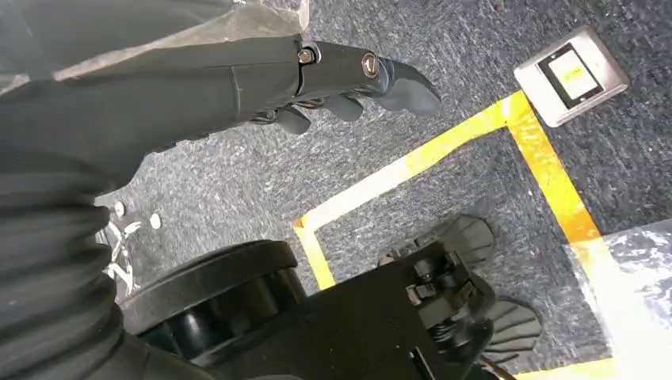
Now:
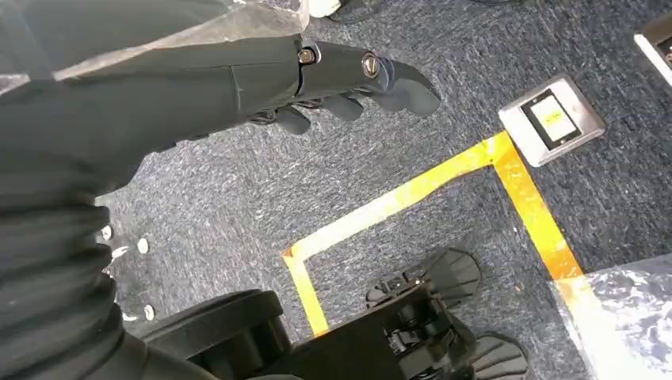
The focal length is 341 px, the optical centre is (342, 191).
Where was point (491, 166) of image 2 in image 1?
[506, 128]
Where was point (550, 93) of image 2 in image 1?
[570, 48]
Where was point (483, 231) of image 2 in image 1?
[496, 196]
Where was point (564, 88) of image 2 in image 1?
[586, 41]
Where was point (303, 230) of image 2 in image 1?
[312, 201]
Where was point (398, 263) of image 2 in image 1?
[409, 230]
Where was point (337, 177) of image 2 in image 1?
[346, 145]
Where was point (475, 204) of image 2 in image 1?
[489, 168]
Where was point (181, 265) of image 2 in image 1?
[193, 239]
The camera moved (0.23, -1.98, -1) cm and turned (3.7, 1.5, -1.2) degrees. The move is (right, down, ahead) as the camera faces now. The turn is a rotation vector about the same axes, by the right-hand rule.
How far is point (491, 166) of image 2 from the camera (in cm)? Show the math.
Same point in image 1: (506, 128)
Lens distortion: small
Without the rotation = (506, 128) rotated by (-3.7, -1.5, 1.2) degrees = (495, 154)
Shift in y = 154 - 166 = -12 px
Pixels from centre = 154 - 191 = -37 px
Depth = (focal length * move down - pixels from centre * move ahead) / shift = (341 * (-1.98) - (-37) * (-1)) / (-12) = (-675.18 - 37) / (-12) = -712.18 / (-12) = 59.3 cm
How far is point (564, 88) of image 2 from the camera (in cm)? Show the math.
Same point in image 1: (586, 41)
Lens distortion: small
Without the rotation = (586, 41) rotated by (-3.7, -1.5, 1.2) degrees = (570, 74)
Shift in y = 74 - 88 = -14 px
Pixels from centre = 74 - 191 = -117 px
Depth = (focal length * move down - pixels from centre * move ahead) / shift = (341 * (-1.98) - (-117) * (-1)) / (-14) = (-675.18 - 117) / (-14) = -792.18 / (-14) = 56.6 cm
